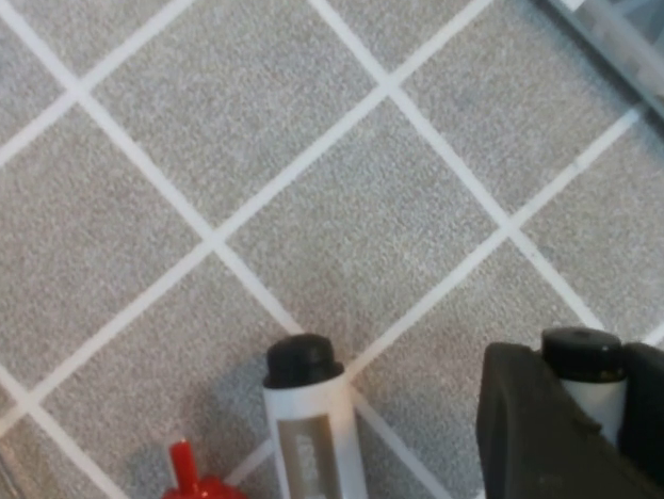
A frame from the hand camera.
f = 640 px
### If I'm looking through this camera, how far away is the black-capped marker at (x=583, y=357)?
4.3in.

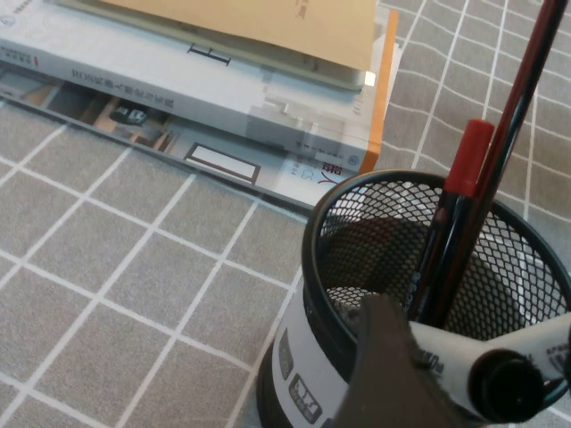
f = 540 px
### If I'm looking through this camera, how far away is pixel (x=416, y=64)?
17.2in.

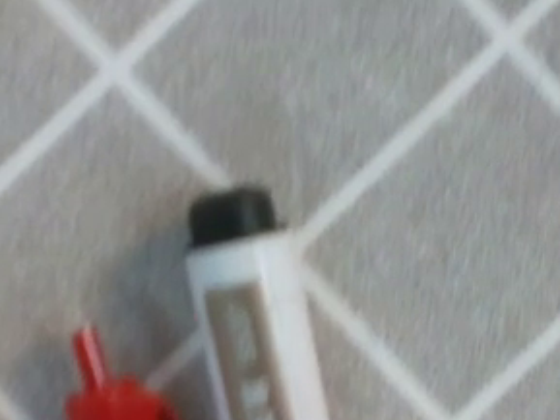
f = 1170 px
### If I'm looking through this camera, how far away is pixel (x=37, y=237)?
7.2in.

